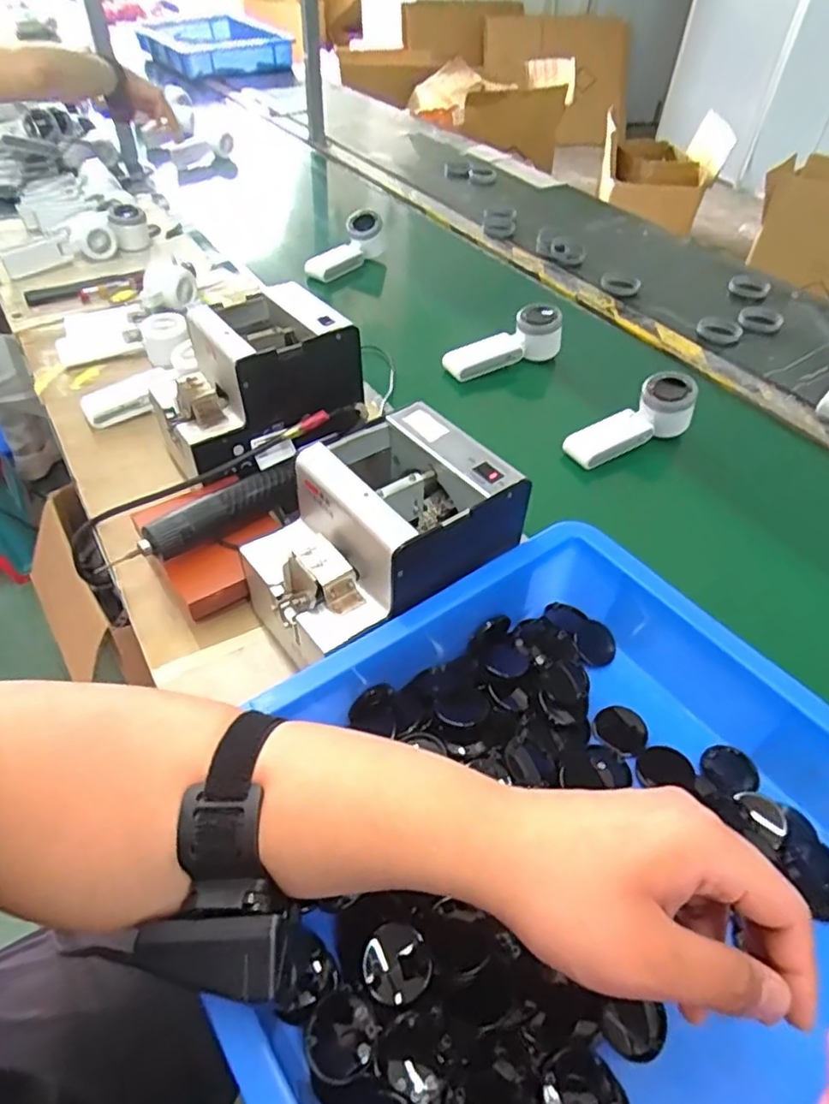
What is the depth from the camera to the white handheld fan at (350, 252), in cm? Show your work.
Edges: (380, 216), (317, 282)
Real size across the view ~ 15.0 cm
Size in the image = sqrt((380 - 317)**2 + (282 - 216)**2) = 91 px
Focal length ~ 630 px
Depth = focal length * real size / size in the image = 630 * 15.0 / 91 = 103.8 cm
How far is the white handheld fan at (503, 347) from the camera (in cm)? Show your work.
Edges: (441, 359), (562, 329)
Real size across the view ~ 16.4 cm
Size in the image = sqrt((562 - 441)**2 + (359 - 329)**2) = 125 px
Depth = focal length * real size / size in the image = 630 * 16.4 / 125 = 82.7 cm
